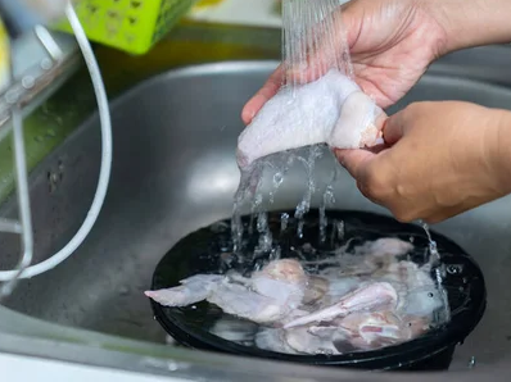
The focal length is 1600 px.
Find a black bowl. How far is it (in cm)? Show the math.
Position in the image: (334, 236)
Edges: (154, 272), (483, 300)
Apparent span = sqrt((483 - 154)**2 + (300 - 272)**2) = 330 px
Physical span ~ 25.9 cm
Depth = focal length * physical span / apparent span = 1600 * 25.9 / 330 = 125.6 cm
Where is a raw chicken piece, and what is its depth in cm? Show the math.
Position in the image: (242, 294)
Edges: (148, 296), (304, 290)
Apparent span = sqrt((304 - 148)**2 + (296 - 290)**2) = 156 px
Physical span ~ 12.2 cm
Depth = focal length * physical span / apparent span = 1600 * 12.2 / 156 = 125.1 cm
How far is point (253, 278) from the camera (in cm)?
127.7
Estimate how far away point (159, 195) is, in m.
1.488
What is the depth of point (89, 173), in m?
1.409
